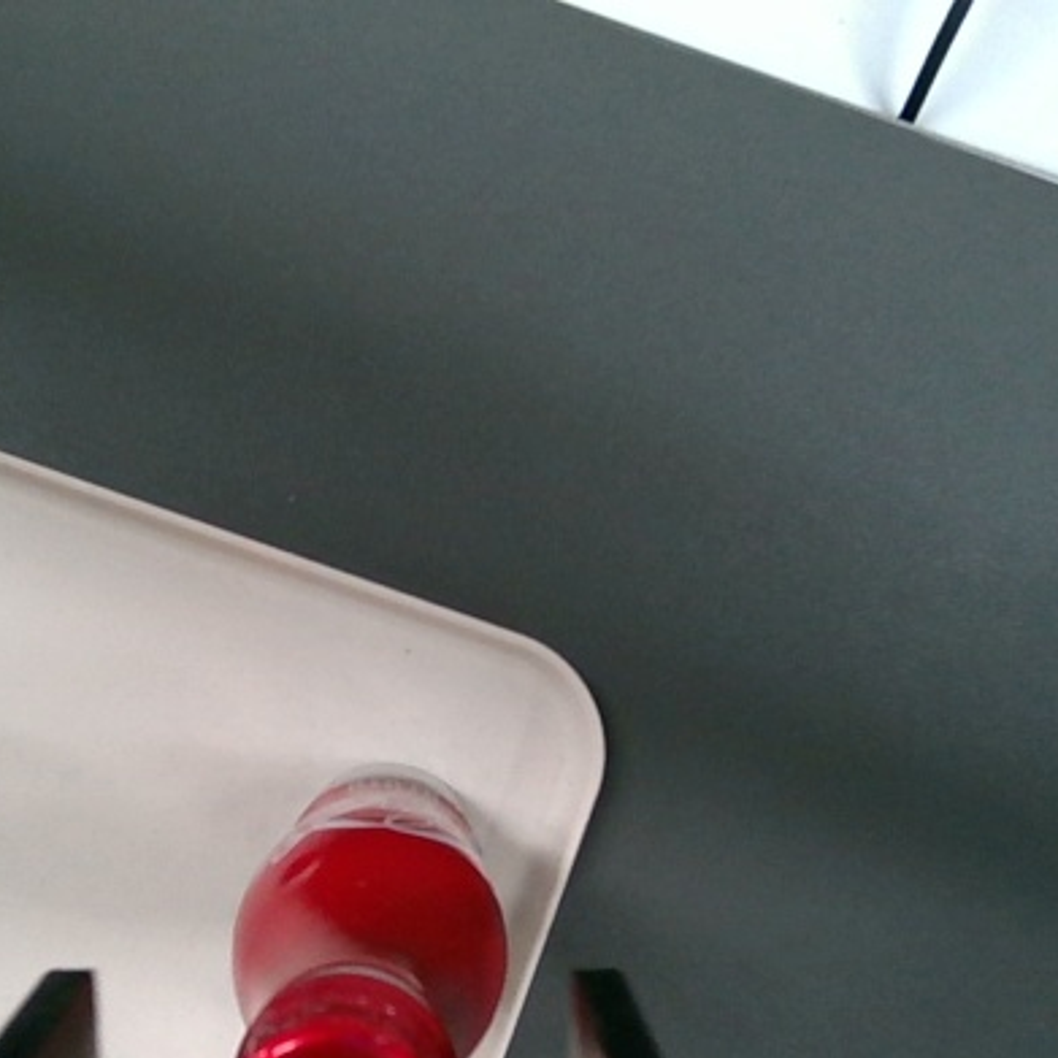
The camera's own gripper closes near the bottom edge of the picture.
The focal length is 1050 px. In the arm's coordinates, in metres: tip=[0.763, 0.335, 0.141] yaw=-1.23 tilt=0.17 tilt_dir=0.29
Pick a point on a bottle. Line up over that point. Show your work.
Bottle: at (369, 926)
Going straight down, the gripper lands at: (320, 1008)
Error right in the image ≈ 0.007 m
Error up in the image ≈ 0.006 m
Image right, in the arm's axes = (cos(yaw), sin(yaw)) = (cos(-1.23), sin(-1.23)) = (0.334, -0.942)
Image up, in the arm's axes = (-sin(yaw), cos(yaw)) = (0.942, 0.334)
Move = error right · image right + error up · image up = 0.007 · (0.334, -0.942) + 0.006 · (0.942, 0.334) = (0.008, -0.005) m
Target = tip + move = (0.763, 0.335) + (0.008, -0.005) = (0.771, 0.330) m
Distance to move = √(0.008² + (-0.005)²) = 0.009 m
Lined up already (within 0.02 m)? 0.009 < 0.02, so yes
